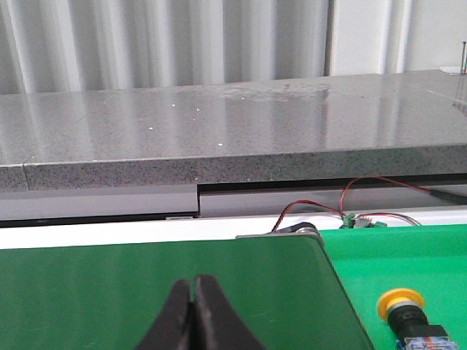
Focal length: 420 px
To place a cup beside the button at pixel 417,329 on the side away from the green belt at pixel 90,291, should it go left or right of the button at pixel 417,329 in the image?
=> right
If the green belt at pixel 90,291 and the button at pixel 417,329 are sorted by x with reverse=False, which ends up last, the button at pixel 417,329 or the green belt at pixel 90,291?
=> the button
